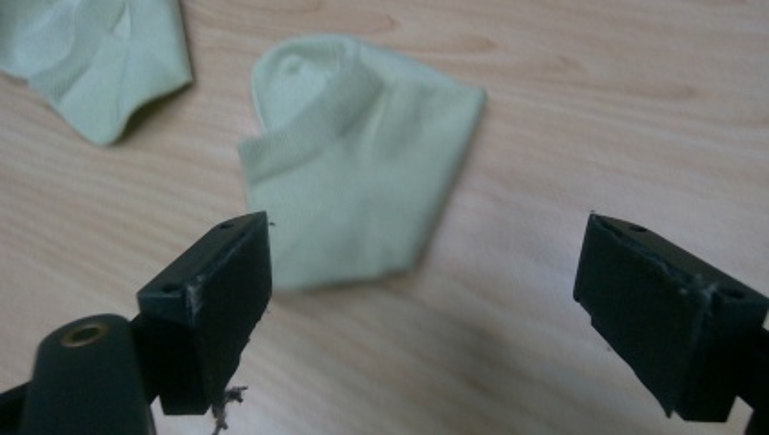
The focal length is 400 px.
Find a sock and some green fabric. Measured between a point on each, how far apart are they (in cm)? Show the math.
Sock: pixel (350, 162), depth ≈ 16.7 cm
Green fabric: pixel (95, 49), depth ≈ 20.8 cm
Difference in the image plane ≈ 15.5 cm
Depth difference = 20.8 - 16.7 = 4.1 cm
Straight-line distance = √(difference in the image plane² + depth difference²) = √(15.5² + 4.1²) = 16.0 cm
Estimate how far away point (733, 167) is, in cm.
15.0
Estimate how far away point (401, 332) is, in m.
0.138
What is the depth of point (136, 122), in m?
0.187
